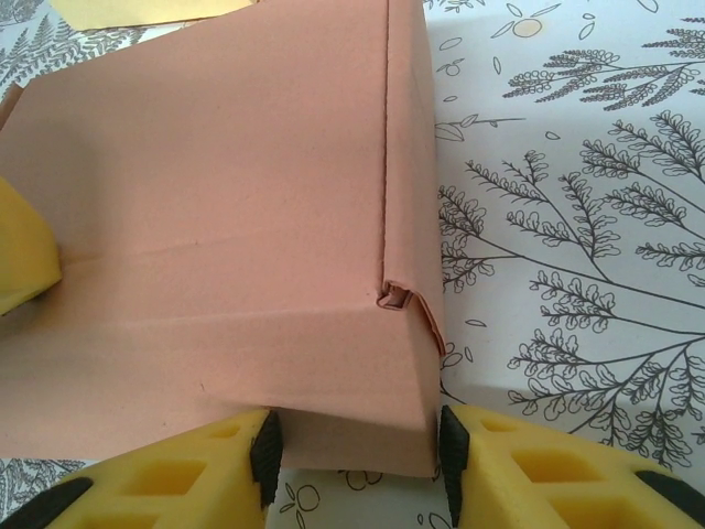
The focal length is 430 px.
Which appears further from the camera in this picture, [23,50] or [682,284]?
[23,50]

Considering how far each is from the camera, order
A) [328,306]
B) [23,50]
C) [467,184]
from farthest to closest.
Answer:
[23,50], [467,184], [328,306]

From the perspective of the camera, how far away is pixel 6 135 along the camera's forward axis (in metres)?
0.145

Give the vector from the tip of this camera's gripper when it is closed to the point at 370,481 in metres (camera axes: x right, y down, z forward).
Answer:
(0.002, 0.014, 0.005)

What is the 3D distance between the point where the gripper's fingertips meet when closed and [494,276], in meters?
0.050

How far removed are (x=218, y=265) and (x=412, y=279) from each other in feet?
0.131

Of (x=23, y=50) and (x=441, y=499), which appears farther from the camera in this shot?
(x=23, y=50)

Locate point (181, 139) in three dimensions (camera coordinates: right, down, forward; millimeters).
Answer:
(-46, -33, 112)

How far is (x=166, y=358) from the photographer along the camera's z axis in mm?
91

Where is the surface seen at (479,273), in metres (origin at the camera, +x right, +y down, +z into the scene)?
(0.032, 0.003, 0.112)

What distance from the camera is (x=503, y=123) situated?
13.1 cm

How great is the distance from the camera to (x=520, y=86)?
135mm

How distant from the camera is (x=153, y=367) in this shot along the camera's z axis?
0.306 ft

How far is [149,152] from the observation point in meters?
0.114

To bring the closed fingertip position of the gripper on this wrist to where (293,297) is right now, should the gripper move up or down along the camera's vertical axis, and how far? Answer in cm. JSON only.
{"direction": "up", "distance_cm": 3.0}

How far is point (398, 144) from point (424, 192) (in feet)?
0.050

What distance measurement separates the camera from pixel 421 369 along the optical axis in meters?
0.084

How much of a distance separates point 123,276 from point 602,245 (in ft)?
0.370

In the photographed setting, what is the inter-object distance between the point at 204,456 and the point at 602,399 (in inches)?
3.14

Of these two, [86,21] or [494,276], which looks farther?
[86,21]

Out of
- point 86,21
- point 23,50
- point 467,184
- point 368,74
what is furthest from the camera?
point 23,50

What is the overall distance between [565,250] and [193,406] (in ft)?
0.318

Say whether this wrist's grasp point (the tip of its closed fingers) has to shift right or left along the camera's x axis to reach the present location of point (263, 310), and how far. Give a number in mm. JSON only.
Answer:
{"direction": "left", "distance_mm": 18}

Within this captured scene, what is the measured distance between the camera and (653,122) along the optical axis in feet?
0.377

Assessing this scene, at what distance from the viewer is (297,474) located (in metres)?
0.104

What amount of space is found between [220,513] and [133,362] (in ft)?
0.159

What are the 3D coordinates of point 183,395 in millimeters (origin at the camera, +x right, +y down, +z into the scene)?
(-39, 29, 96)
